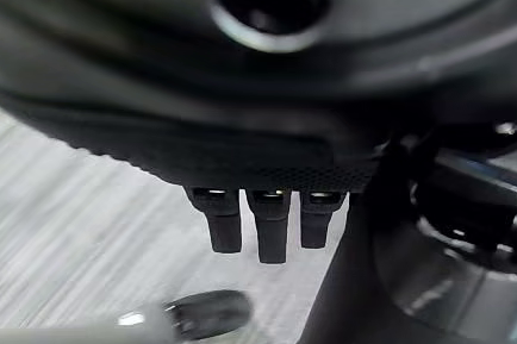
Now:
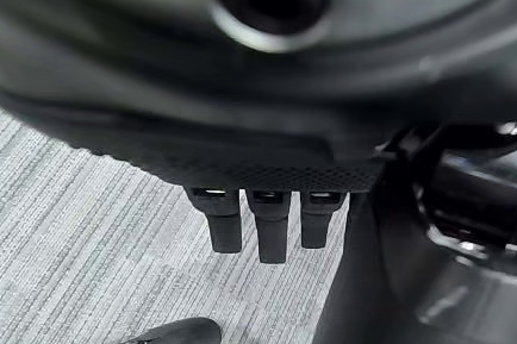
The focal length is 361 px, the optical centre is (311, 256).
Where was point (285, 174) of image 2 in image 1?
on the gripper
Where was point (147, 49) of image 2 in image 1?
on the gripper
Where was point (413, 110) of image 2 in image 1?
on the gripper
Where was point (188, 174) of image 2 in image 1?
on the gripper
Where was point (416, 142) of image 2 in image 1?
on the gripper
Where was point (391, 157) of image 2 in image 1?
on the gripper
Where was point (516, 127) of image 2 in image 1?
on the gripper
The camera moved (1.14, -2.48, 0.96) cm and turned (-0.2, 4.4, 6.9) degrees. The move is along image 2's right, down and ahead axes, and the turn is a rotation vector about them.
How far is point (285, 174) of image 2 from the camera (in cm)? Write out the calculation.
Match in image 1: it moves with the camera, so can't triangulate
Depth: about 8.1 cm
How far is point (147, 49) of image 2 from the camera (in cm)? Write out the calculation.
Match in image 1: it moves with the camera, so can't triangulate
Depth: about 4.6 cm
